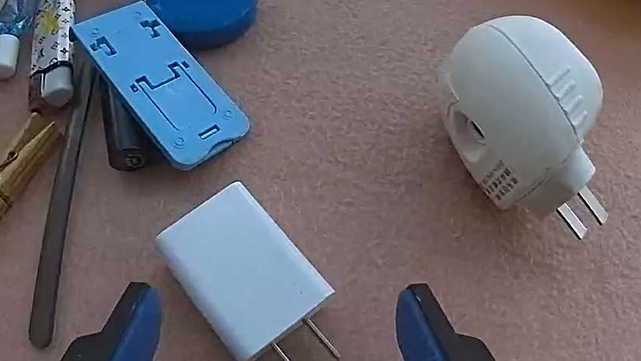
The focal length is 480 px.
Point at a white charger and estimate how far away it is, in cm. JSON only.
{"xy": [237, 265], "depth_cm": 13.6}
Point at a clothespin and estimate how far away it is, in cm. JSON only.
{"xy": [1, 185], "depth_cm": 15.7}
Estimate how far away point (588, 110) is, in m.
0.134
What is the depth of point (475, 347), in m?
0.085
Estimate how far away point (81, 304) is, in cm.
15.0
